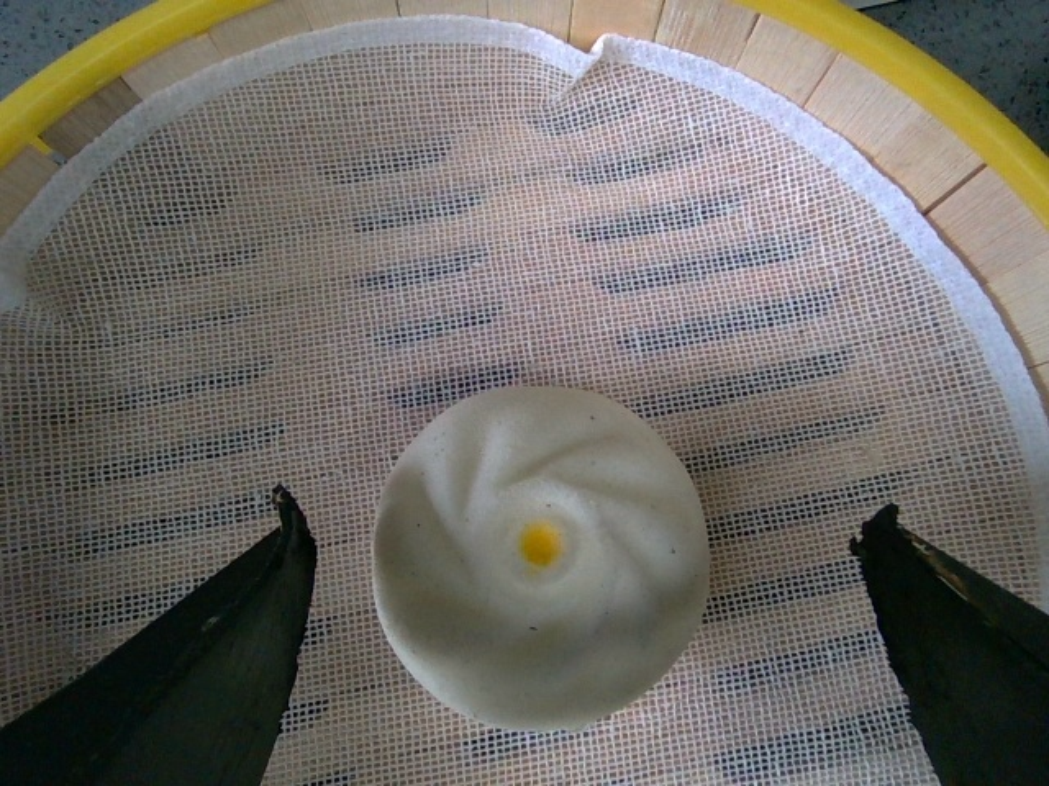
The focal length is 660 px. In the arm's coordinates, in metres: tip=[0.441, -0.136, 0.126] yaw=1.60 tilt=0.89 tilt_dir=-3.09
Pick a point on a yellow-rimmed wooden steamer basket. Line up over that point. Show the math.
Yellow-rimmed wooden steamer basket: at (300, 225)
Spot straight below the gripper: (580, 540)
Gap right in the picture ≈ -0.056 m
Gap up in the picture ≈ 0.066 m
Picture right, in the arm's axes = (cos(yaw), sin(yaw)) = (cos(1.60), sin(1.60)) = (-0.029, 1.000)
Picture up, in the arm's axes = (-sin(yaw), cos(yaw)) = (-1.000, -0.029)
Move = gap right × picture right + gap up × picture up = -0.056 × (-0.029, 1.000) + 0.066 × (-1.000, -0.029) = (-0.064, -0.058) m
Goal = tip + move = (0.441, -0.136) + (-0.064, -0.058) = (0.377, -0.194) m
Length of the move = √((-0.064)² + (-0.058)²) = 0.086 m
Lined up before moving (within 0.02 m)? 0.086 ≥ 0.02, so no
